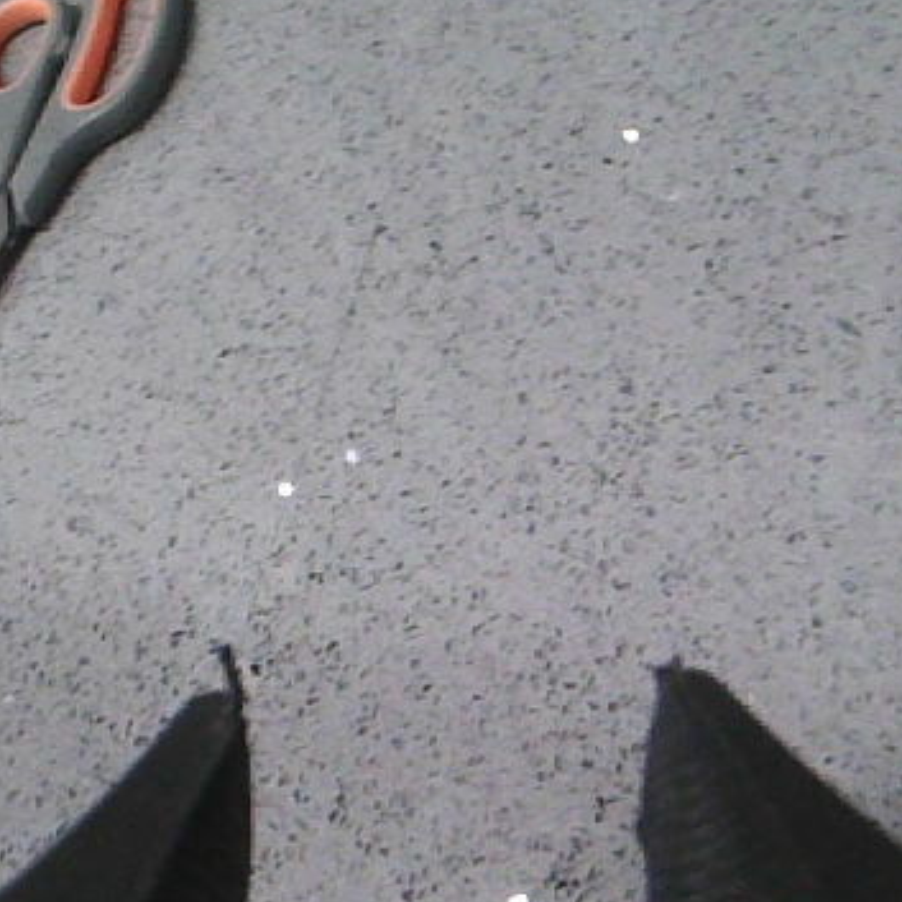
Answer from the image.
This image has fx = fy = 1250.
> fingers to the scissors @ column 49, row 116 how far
About 319 millimeters straight-line.
